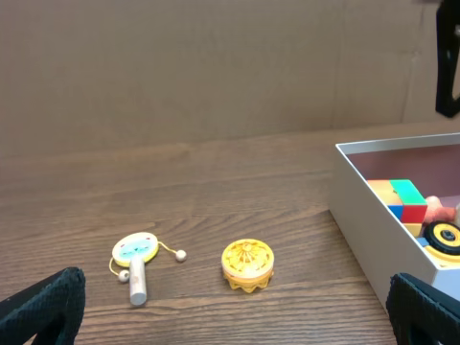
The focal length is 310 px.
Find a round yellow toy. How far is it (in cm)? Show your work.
Location: (247, 259)
Opposite edges: (247, 239), (247, 292)
Size in pixels = 292 − 239 = 53 px
Real size ≈ 5.4 cm
Distance = focal length × real size / size in pixels = 310 × 5.4 / 53 = 31.6 cm
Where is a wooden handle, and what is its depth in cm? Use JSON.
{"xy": [136, 264], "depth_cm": 31.4}
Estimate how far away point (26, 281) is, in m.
0.327
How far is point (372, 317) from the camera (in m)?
0.265
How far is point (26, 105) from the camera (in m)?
0.563
